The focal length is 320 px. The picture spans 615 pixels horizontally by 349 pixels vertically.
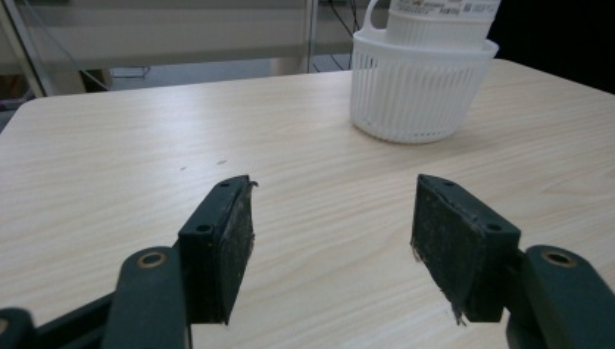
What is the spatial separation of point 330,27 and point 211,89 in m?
1.395

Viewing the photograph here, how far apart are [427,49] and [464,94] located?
2.65 inches

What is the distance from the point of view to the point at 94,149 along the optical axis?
0.287m

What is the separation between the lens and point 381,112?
317 mm

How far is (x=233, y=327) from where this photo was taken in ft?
0.539

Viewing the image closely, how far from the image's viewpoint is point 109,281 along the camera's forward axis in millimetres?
181

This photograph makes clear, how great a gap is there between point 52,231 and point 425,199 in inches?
9.22

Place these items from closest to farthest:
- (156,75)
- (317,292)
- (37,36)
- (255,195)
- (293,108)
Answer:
(317,292) → (255,195) → (293,108) → (37,36) → (156,75)

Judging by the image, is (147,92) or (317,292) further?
(147,92)

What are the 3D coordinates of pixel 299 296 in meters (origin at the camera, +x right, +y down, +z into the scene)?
(-0.005, 0.070, 0.181)

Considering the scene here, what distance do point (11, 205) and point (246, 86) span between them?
28.6cm

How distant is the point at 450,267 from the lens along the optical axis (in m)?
0.082

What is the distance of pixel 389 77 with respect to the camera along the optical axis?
295mm

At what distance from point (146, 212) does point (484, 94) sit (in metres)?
0.478

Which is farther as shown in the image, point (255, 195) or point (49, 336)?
point (255, 195)

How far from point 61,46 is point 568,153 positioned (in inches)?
64.21

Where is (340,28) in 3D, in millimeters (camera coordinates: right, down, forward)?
(172, -758, 1660)

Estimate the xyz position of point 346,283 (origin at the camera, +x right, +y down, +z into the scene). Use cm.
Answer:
(2.3, 6.5, 19.1)

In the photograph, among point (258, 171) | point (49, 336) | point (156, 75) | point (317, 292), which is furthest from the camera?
point (156, 75)

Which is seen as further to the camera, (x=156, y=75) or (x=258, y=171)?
(x=156, y=75)

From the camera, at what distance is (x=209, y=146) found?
305 mm

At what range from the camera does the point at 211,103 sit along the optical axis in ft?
1.270

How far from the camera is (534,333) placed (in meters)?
0.062
